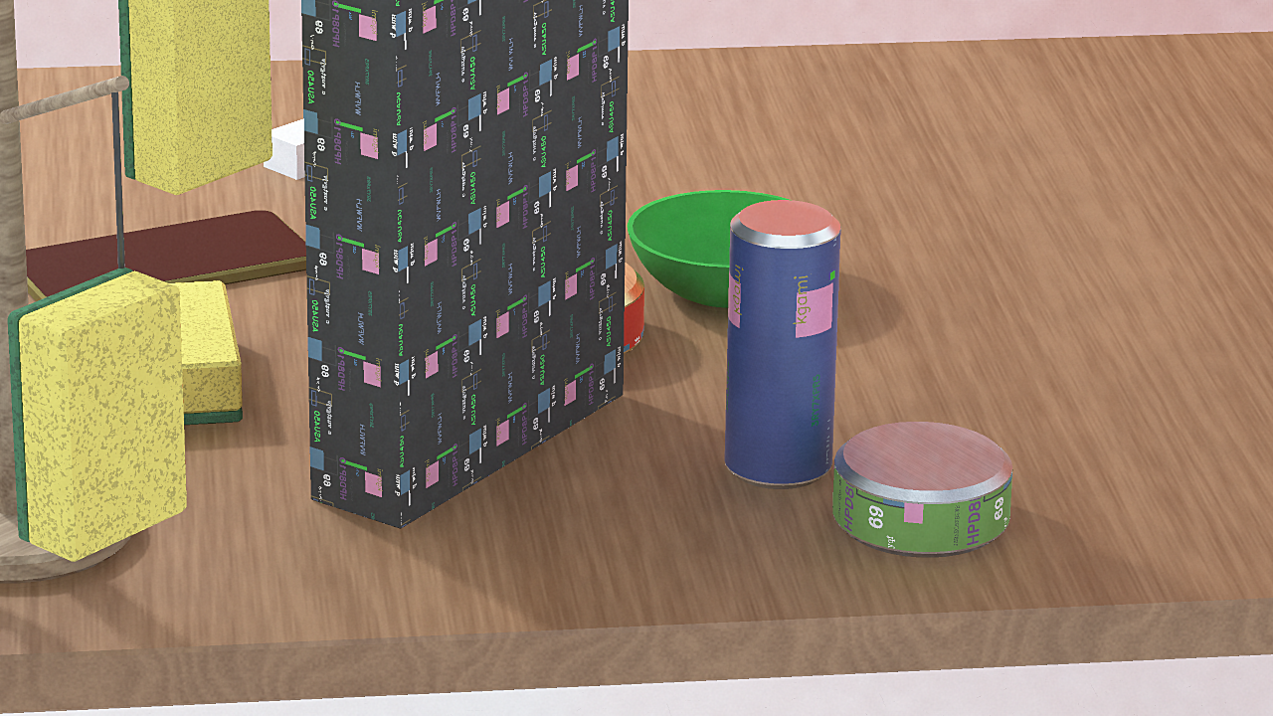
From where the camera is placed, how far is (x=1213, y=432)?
2169mm

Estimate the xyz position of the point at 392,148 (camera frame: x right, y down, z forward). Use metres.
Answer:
(-0.112, -0.096, 1.977)

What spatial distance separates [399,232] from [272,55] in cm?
275.1

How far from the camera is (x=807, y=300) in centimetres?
205.8

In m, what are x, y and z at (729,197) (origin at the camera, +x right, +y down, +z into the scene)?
(0.051, -0.088, 2.357)

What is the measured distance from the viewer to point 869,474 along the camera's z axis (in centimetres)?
203.7

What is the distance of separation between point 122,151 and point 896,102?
0.46m

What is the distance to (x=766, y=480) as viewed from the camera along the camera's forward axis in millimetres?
2096

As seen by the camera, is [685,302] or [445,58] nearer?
[445,58]

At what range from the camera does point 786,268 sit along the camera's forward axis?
204.9 centimetres

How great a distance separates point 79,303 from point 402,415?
24.3 centimetres

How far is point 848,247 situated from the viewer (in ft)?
7.81

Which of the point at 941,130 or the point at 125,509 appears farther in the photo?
the point at 941,130

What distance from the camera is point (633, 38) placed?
4780 mm

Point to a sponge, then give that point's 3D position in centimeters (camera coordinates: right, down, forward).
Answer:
[97,413], at (-22.9, 2.3, 183.2)

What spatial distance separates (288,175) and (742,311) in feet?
1.56

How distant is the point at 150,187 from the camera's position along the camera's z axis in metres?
2.45
